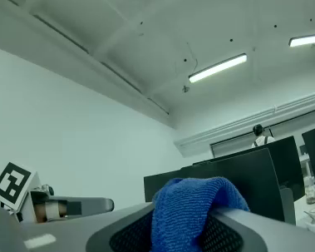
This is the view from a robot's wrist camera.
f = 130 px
How far does the camera sit from pixel column 169, row 126, in m? Roughly is fine. Answer in a sentence.
Answer: I'd say 3.8 meters.
In terms of distance to the camera, which is greater: the blue cloth at pixel column 186, row 245 or pixel column 162, row 28? Answer in a sentence.
Answer: I'd go with pixel column 162, row 28.
Pixel column 255, row 58 and pixel column 185, row 234: which of them is farther from the lens? Answer in a sentence.
Answer: It would be pixel column 255, row 58.
